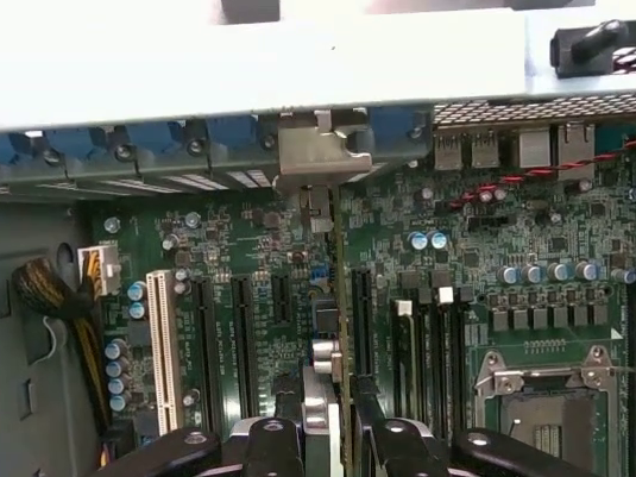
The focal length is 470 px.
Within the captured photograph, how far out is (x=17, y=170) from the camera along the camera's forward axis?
0.415 ft

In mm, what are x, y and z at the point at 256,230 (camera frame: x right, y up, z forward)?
(-32, 4, 239)

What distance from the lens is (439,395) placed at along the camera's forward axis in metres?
0.244

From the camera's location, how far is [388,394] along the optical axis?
0.800 feet

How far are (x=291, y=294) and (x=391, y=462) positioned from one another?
0.152 metres

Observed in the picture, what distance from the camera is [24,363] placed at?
18.0 centimetres

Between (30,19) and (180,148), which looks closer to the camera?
(180,148)

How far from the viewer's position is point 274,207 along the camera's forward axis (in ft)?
0.785

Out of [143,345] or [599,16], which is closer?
[599,16]

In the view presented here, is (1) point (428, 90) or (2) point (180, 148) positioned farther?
(2) point (180, 148)

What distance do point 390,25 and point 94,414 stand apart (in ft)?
0.762

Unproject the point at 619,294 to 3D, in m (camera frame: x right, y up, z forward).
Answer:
(0.158, -0.029, 0.250)

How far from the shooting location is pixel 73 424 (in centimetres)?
21.4

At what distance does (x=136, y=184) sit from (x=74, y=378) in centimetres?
11.5

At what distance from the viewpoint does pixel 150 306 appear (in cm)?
22.3

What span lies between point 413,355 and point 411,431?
13.4 centimetres

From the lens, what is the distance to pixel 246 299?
23.1 centimetres

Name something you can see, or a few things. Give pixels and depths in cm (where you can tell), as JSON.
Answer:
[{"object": "CPU socket", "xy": [541, 402], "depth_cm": 24.8}, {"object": "gpu", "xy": [326, 314]}]
